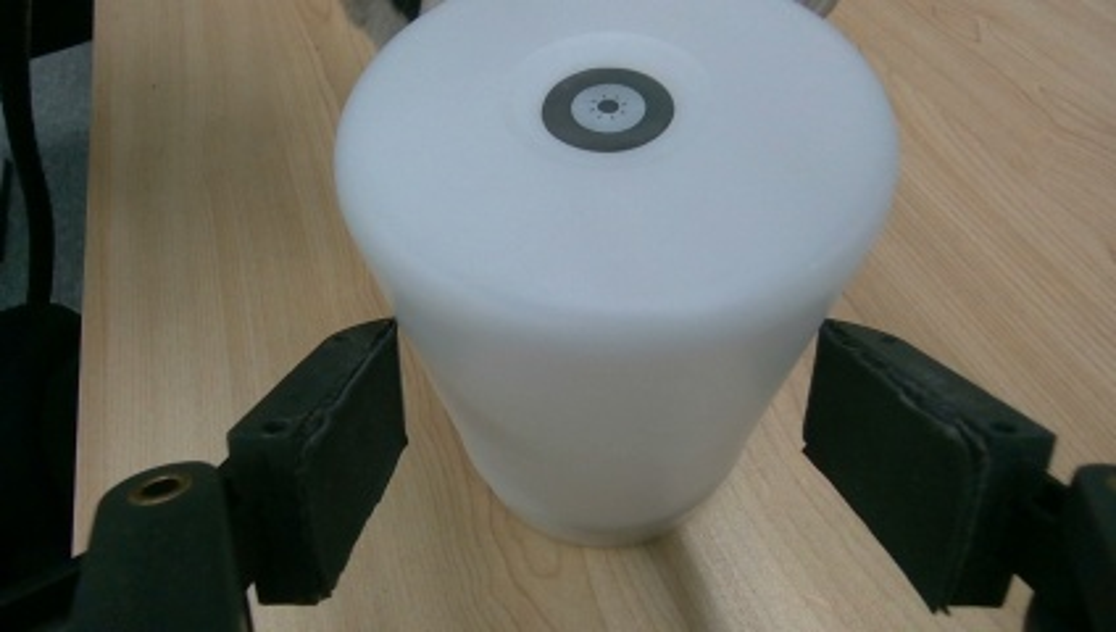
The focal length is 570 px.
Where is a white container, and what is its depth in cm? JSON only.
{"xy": [614, 264], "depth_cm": 6.6}
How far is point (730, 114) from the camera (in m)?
0.07
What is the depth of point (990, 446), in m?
0.06
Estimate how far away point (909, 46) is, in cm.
27.3
